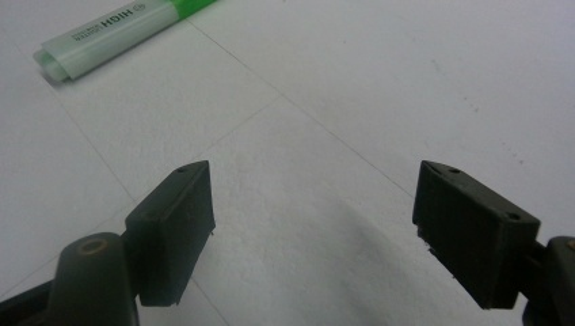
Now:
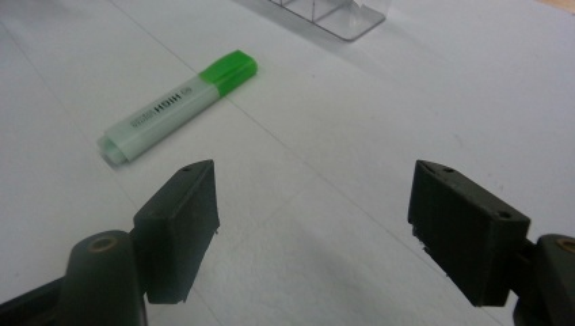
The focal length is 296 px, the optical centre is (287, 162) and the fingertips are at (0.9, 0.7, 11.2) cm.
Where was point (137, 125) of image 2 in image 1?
[81, 39]
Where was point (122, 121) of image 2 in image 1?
[63, 34]
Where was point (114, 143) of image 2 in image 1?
[54, 58]
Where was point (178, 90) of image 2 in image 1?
[130, 6]
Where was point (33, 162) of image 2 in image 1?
out of view
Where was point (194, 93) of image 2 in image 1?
[148, 9]
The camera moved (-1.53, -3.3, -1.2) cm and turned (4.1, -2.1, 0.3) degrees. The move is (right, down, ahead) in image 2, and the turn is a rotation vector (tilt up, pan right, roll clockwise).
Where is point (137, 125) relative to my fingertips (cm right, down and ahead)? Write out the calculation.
Same point in image 1: (81, 39)
Lens distortion: small
With the camera's turn undone = (81, 39) rotated by (-4.1, 2.1, -0.3) degrees = (101, 67)
Disparity in y = 67 - 125 = -58 px
Pixels from centre = 67 - 162 = -95 px
Depth = (focal length * move down - pixels from centre * move ahead) / disparity = (296 * (-3.3) - (-95) * (-1.2)) / (-58) = (-976.8 - 114) / (-58) = -1090.8 / (-58) = 18.8 cm
Right of the camera = (x - centre x) * depth / focal length = (137 - 287) * 18.8 / 296 = -9.5 cm
Down from the camera = (y - centre y) * depth / focal length = (125 - 162) * 18.8 / 296 = -2.4 cm
Offset = (right, down, depth) - fingertips = (-9.5, -2.4, 18.8) - (0.9, 0.7, 11.2) = (-10.4, -3.1, 7.6) cm
Between the fingers? no
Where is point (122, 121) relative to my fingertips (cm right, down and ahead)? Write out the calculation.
Same point in image 1: (63, 34)
Lens distortion: small
With the camera's turn undone = (63, 34) rotated by (-4.1, 2.1, -0.3) degrees = (85, 62)
Disparity in y = 62 - 121 = -59 px
Pixels from centre = 62 - 162 = -100 px
Depth = (focal length * move down - pixels from centre * move ahead) / disparity = (296 * (-3.3) - (-100) * (-1.2)) / (-59) = (-976.8 - 120) / (-59) = -1096.8 / (-59) = 18.6 cm
Right of the camera = (x - centre x) * depth / focal length = (122 - 287) * 18.6 / 296 = -10.4 cm
Down from the camera = (y - centre y) * depth / focal length = (121 - 162) * 18.6 / 296 = -2.6 cm
Offset = (right, down, depth) - fingertips = (-10.4, -2.6, 18.6) - (0.9, 0.7, 11.2) = (-11.3, -3.3, 7.4) cm
Between the fingers? no
